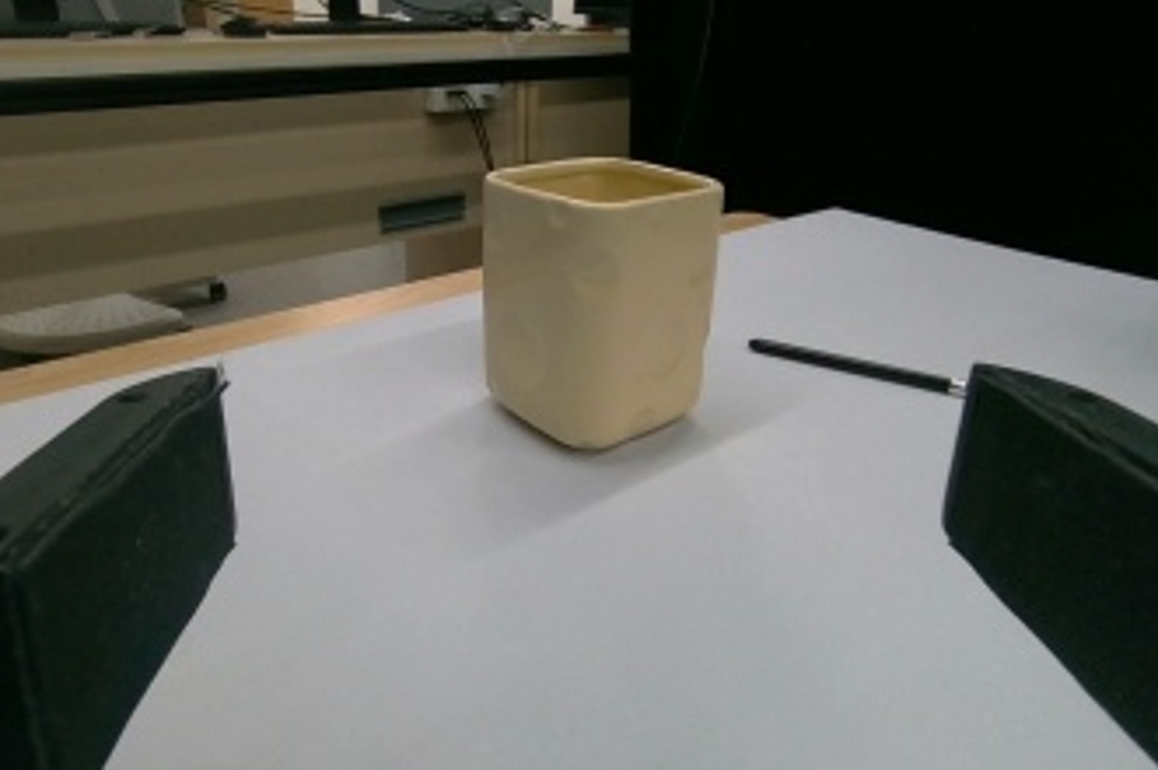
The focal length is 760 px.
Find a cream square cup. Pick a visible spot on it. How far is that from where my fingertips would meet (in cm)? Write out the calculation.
Where the fingertips would meet: pixel (569, 399), depth ≈ 11.4 cm
Cream square cup: pixel (599, 222), depth ≈ 27.8 cm
Forward = object depth - fingertip depth = 27.8 - 11.4 = 16.4 cm
Right of the fingertips ≈ 2.5 cm
Down from the fingertips ≈ -5.4 cm
Distance = √(forward² + right² + down²) = √(16.4² + 2.5² + (-5.4)²) = 17.4 cm
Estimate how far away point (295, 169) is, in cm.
148.6
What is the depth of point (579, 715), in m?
0.205
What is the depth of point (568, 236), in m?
0.285
